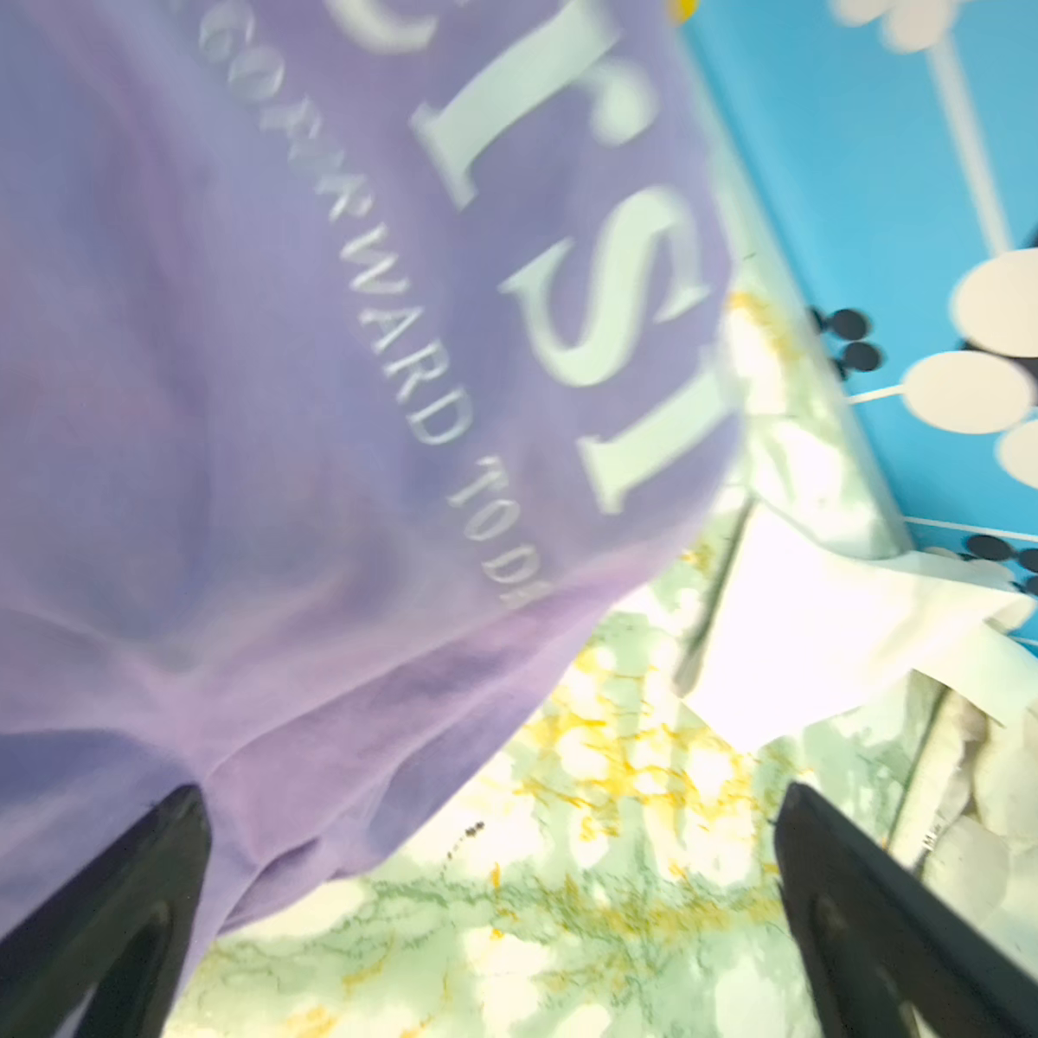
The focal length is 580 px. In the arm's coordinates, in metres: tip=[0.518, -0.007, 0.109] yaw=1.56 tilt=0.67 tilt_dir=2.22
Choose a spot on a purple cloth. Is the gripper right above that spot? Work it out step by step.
Purple cloth: pixel (179, 416)
Where the gripper would land: (349, 683)
Error right in the picture ≈ -0.040 m
Error up in the picture ≈ 0.061 m
Picture right, in the arm's axes = (cos(yaw), sin(yaw)) = (cos(1.56), sin(1.56)) = (0.011, 1.000)
Picture up, in the arm's axes = (-sin(yaw), cos(yaw)) = (-1.000, 0.011)
Move = error right · picture right + error up · picture up = -0.040 · (0.011, 1.000) + 0.061 · (-1.000, 0.011) = (-0.061, -0.039) m
Goal = tip + move = (0.518, -0.007) + (-0.061, -0.039) = (0.457, -0.046) m
Distance to move = √((-0.061)² + (-0.039)²) = 0.072 m
Lined up (within 0.02 m)? 0.072 ≥ 0.02, so no
